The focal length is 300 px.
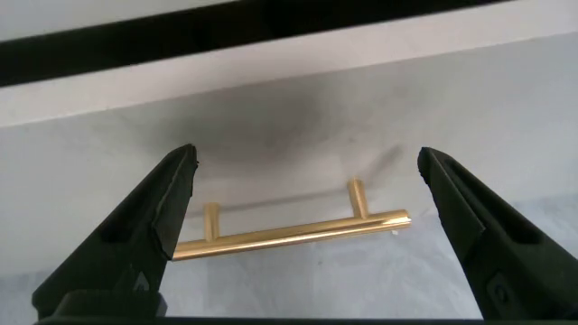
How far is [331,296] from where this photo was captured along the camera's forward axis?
53.5cm

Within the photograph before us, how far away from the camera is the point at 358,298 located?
525 millimetres

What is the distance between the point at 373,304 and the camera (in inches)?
20.69
